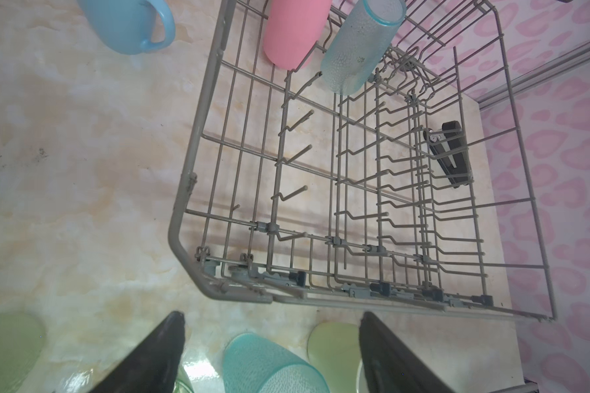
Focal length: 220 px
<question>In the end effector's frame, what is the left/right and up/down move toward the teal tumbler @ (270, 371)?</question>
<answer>Move the gripper 0.1 in right and 4.2 in down.</answer>
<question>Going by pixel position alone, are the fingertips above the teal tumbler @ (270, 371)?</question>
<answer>Yes.</answer>
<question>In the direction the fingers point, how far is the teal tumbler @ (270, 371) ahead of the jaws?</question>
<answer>Around 1.5 in forward.</answer>
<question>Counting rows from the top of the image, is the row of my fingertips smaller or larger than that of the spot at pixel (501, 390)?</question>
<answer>The row number is smaller for the fingertips.</answer>
